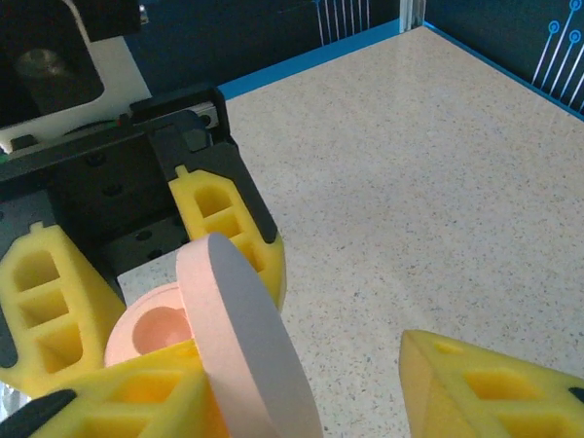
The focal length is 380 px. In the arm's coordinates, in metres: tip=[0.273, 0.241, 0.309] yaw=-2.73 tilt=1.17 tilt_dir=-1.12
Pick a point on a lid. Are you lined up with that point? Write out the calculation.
Lid: pixel (244, 341)
Where the gripper would land if lowered straight down: below the image
Gap right in the image ≈ -0.012 m
Gap up in the image ≈ -0.006 m, after correcting for the viewing angle (in raw pixels, the point is above the landing spot)
Image right, in the arm's axes = (cos(yaw), sin(yaw)) = (cos(-2.73), sin(-2.73)) = (-0.916, -0.400)
Image up, in the arm's axes = (-sin(yaw), cos(yaw)) = (0.400, -0.916)
Move = gap right * image right + gap up * image up = -0.012 * (-0.916, -0.400) + (-0.006) * (0.400, -0.916) = (0.009, 0.010) m
Goal = tip + move = (0.273, 0.241) + (0.009, 0.010) = (0.282, 0.251) m
Length of the move = sqrt(0.009^2 + 0.010^2) = 0.013 m
Lined up (within 0.02 m)? 0.013 < 0.02, so yes
